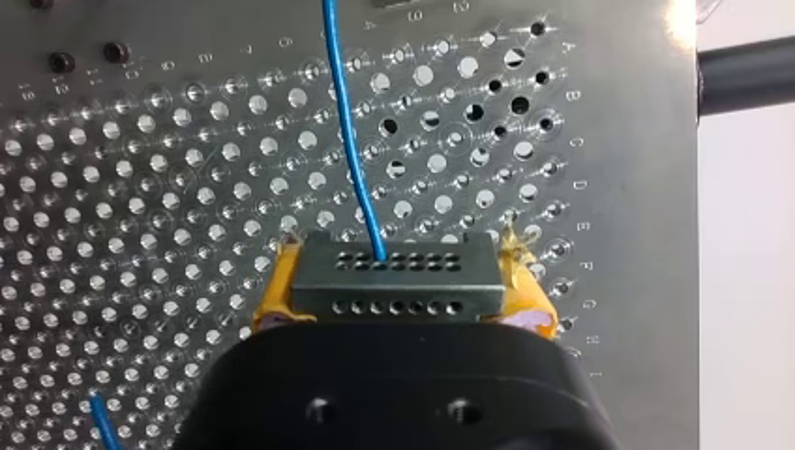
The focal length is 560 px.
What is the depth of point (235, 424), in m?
0.070
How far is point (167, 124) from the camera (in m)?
0.281
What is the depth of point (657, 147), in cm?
24.9
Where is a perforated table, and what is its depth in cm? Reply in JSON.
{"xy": [141, 188], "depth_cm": 29.5}
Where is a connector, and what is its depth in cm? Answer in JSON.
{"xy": [398, 299], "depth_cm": 11.6}
